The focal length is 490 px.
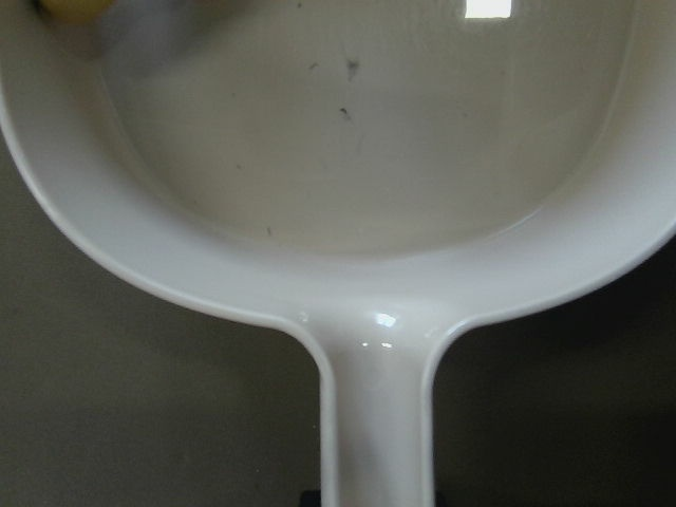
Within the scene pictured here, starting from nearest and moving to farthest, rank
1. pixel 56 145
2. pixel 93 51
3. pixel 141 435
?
1. pixel 56 145
2. pixel 93 51
3. pixel 141 435

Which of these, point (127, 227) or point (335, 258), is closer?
point (127, 227)

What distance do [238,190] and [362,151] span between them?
48mm

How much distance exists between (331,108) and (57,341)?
140 millimetres

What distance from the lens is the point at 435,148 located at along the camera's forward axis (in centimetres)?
18.1

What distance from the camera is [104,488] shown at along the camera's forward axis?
0.660ft

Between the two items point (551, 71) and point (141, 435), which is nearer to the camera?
point (551, 71)

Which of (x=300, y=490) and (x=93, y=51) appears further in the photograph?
(x=300, y=490)

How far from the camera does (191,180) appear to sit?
0.589 ft

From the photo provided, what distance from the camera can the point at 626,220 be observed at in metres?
0.151

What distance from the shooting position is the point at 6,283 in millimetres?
190

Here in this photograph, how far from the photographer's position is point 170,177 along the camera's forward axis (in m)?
0.179

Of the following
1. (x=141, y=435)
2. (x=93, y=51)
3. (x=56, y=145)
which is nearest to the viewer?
(x=56, y=145)

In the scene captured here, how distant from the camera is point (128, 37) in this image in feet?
0.584

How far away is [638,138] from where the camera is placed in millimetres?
164

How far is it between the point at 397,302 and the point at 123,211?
3.65 inches

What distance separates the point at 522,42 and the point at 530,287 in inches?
3.61

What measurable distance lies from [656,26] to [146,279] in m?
0.189

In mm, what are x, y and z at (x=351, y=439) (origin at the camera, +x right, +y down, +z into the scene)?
(4, 51, 138)

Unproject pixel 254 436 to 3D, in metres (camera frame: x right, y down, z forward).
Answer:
(-0.034, 0.073, 0.200)

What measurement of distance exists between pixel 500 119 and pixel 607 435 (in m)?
0.135

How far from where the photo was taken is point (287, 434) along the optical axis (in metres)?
0.200

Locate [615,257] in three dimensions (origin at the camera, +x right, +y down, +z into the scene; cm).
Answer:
(8.2, 0.0, 14.6)
